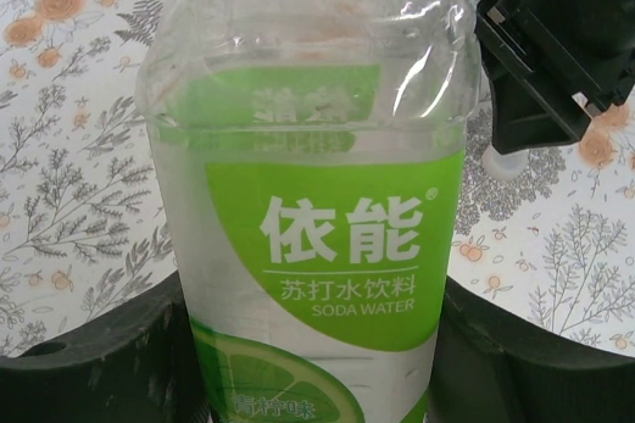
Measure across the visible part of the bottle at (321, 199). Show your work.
Physical span ≈ 4.9 cm
Opposite edges: (163, 199), (456, 199)
Apparent span = 456 − 163 = 293 px
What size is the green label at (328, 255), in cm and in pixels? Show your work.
Physical span ≈ 3.6 cm
Opposite edges: (241, 259), (447, 251)
Apparent span = √((447 − 241)² + (259 − 251)²) = 206 px
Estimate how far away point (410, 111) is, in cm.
6.8
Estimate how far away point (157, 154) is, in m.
0.08
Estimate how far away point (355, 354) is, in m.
0.09
